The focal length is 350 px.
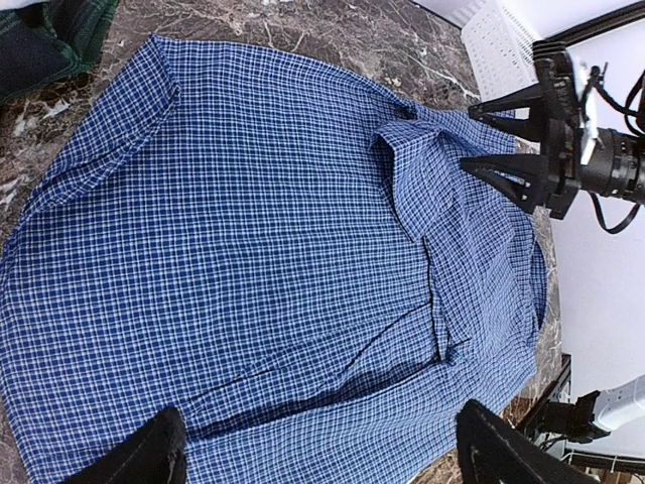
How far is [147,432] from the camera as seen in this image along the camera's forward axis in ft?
0.241

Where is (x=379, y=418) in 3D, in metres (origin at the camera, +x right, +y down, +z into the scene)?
(0.058, 0.155, 0.274)

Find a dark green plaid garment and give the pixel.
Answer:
[40,40]

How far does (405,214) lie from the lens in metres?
0.332

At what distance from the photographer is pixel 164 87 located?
0.619 feet

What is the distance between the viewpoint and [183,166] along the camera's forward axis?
0.743 feet

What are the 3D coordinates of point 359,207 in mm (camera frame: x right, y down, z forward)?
(41, -32, 308)

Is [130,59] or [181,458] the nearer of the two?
[181,458]

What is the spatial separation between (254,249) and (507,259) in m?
0.383

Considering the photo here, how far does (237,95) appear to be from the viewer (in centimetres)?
25.2

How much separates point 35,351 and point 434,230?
36.6cm

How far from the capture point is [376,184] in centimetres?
32.2

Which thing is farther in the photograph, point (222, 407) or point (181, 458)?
point (222, 407)

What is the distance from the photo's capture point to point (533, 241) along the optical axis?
457mm

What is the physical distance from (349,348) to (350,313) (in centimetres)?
3.0

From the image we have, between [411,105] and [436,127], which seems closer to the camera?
[436,127]

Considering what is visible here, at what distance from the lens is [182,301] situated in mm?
215

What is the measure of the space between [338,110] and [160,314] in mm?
234

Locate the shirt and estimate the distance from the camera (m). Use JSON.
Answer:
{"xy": [252, 232], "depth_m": 0.251}
